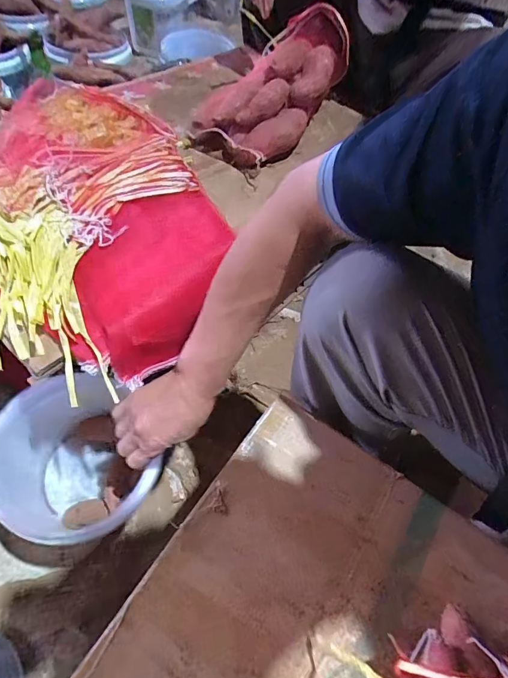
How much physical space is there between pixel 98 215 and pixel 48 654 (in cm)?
61.3

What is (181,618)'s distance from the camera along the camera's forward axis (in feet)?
1.099

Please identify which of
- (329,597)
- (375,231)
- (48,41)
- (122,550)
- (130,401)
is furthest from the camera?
(48,41)

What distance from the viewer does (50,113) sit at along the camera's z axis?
62.9 centimetres

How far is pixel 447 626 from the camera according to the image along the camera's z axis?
326 mm

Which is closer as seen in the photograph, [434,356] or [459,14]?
[434,356]

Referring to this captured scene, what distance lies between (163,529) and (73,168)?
56.4cm

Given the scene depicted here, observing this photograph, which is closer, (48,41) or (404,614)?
(404,614)

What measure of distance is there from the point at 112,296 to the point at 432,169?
37.2 cm

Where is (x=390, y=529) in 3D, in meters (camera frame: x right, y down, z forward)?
(0.132, 0.184, 0.386)

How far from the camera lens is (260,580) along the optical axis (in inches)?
13.95

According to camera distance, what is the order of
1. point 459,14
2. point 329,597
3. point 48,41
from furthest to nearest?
point 48,41 > point 459,14 > point 329,597

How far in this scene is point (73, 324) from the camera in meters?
0.445

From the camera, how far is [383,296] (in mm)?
333

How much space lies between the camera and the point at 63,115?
0.623m

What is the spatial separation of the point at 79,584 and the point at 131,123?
726 mm

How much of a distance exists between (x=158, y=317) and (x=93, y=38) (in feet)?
3.342

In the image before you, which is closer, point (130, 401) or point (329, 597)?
point (329, 597)

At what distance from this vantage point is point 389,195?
11.77 inches

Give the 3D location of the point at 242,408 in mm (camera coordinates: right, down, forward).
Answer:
(-21, 132, 764)

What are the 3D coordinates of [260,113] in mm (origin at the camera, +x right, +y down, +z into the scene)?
(11, -364, 649)

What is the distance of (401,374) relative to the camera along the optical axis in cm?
35.7

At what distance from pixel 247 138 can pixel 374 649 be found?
68.8 cm
